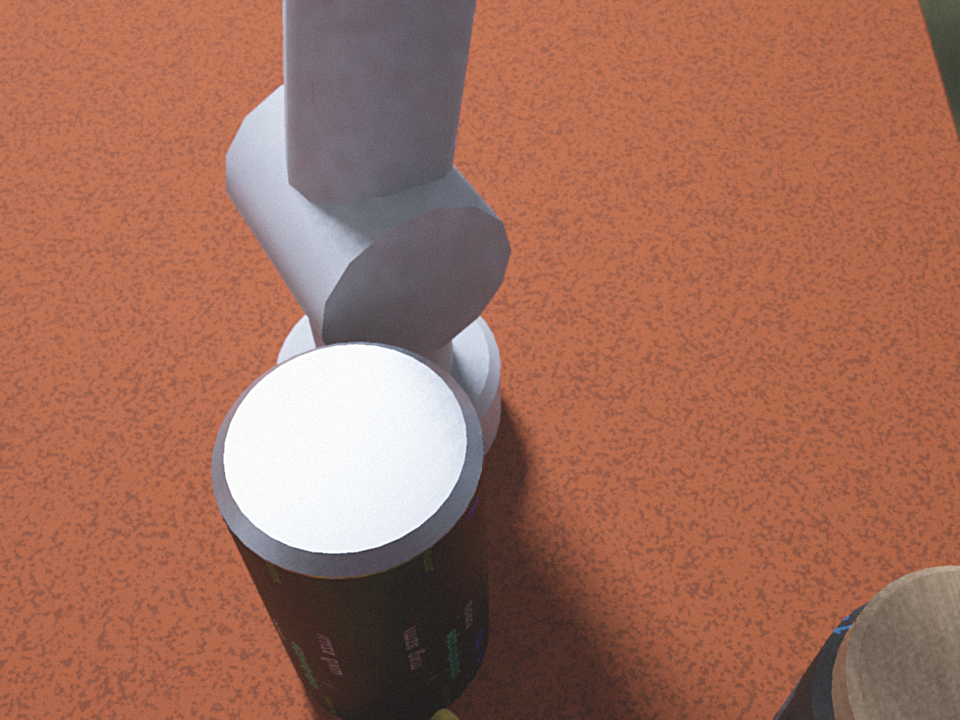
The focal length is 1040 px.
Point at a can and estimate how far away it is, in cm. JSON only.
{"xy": [363, 525], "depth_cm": 23.6}
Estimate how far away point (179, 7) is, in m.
0.553
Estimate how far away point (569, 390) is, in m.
0.404
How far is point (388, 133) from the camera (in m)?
0.260
